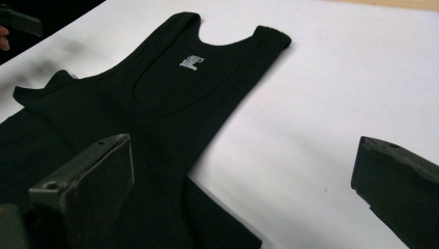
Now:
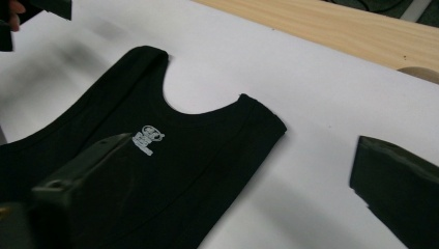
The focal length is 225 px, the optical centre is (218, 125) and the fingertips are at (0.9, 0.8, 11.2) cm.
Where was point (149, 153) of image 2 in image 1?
[194, 68]
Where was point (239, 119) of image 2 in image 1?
[257, 41]
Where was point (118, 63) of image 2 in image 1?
[163, 25]
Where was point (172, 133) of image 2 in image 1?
[209, 57]
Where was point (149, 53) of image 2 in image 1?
[186, 16]
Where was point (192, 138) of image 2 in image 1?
[224, 56]
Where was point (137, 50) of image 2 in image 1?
[176, 15]
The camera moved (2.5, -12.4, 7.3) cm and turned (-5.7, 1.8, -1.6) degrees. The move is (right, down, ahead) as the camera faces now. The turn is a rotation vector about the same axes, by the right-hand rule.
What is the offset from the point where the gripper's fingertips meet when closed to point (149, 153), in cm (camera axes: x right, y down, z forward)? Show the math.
Same point in image 1: (194, 68)
Lens distortion: small
Corrected for the turn = (194, 68) rotated by (5.7, -1.8, 1.6) degrees = (188, 42)
Shift in y = 42 − 153 = -111 px
Pixels from centre = 42 − 125 = -83 px
Depth = (focal length × move down − pixels from centre × move ahead) ÷ shift = (225 × (-12.4) − (-83) × 7.3) ÷ (-111) = (-2790 − (-605.9)) ÷ (-111) = -2184.1 ÷ (-111) = 19.7 cm
Right of the camera = (x − centre x) × depth ÷ focal length = (149 − 218) × 19.7 ÷ 225 = -6.0 cm
Down from the camera = (y − centre y) × depth ÷ focal length = (153 − 125) × 19.7 ÷ 225 = 2.5 cm
From the fingertips = (right, down, depth) − fingertips = (-6.0, 2.5, 19.7) − (0.9, 0.8, 11.2) = (-6.9, 1.7, 8.5) cm
If I closed now, would that point be between the fingertips? no
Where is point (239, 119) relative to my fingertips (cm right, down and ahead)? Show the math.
Same point in image 1: (257, 41)
Lens distortion: small
Corrected for the turn = (257, 41) rotated by (5.7, -1.8, 1.6) degrees = (254, 16)
Shift in y = 16 − 119 = -103 px
Pixels from centre = 16 − 125 = -109 px
Depth = (focal length × move down − pixels from centre × move ahead) ÷ shift = (225 × (-12.4) − (-109) × 7.3) ÷ (-103) = (-2790 − (-795.7)) ÷ (-103) = -1994.3 ÷ (-103) = 19.4 cm
Right of the camera = (x − centre x) × depth ÷ focal length = (239 − 218) × 19.4 ÷ 225 = 1.8 cm
Down from the camera = (y − centre y) × depth ÷ focal length = (119 − 125) × 19.4 ÷ 225 = -0.5 cm
From the fingertips = (right, down, depth) − fingertips = (1.8, -0.5, 19.4) − (0.9, 0.8, 11.2) = (0.9, -1.3, 8.2) cm
If I closed now, would that point be between the fingertips? no
